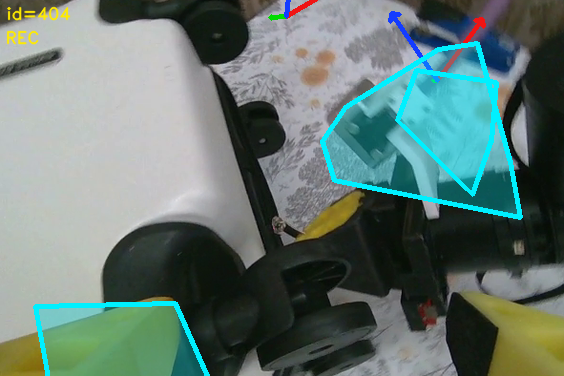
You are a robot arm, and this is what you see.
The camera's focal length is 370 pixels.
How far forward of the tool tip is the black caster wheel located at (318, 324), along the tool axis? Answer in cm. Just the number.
4.6
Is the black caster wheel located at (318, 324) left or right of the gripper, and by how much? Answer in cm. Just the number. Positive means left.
-0.3
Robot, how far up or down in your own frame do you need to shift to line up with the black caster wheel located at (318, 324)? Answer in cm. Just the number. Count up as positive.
-5.5
